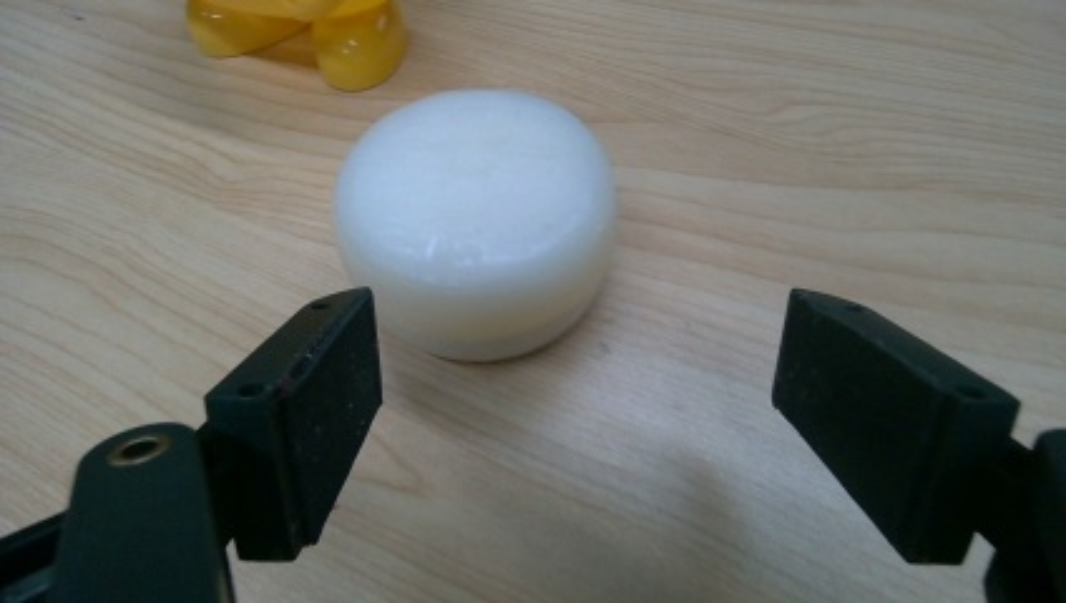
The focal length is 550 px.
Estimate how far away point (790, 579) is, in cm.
10.9
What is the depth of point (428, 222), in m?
0.115
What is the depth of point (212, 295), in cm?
15.1
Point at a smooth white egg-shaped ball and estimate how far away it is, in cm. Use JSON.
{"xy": [476, 187], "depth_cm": 11.9}
